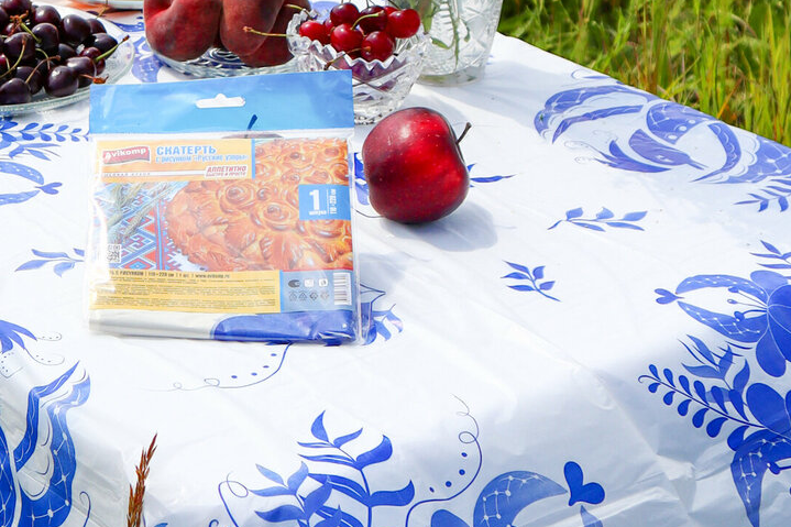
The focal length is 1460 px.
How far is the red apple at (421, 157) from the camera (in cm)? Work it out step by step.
Opposite edges: (416, 106), (415, 223)
True size ≈ 9.3 cm
Apparent size = √((416 − 415)² + (223 − 106)²) = 117 px
Depth = focal length × true size / apparent size = 1460 × 9.3 / 117 = 116.1 cm
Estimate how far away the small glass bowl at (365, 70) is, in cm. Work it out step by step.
Opposite edges: (288, 39), (428, 39)
True size ≈ 13.0 cm
Apparent size = 428 − 288 = 140 px
Depth = focal length × true size / apparent size = 1460 × 13.0 / 140 = 135.6 cm
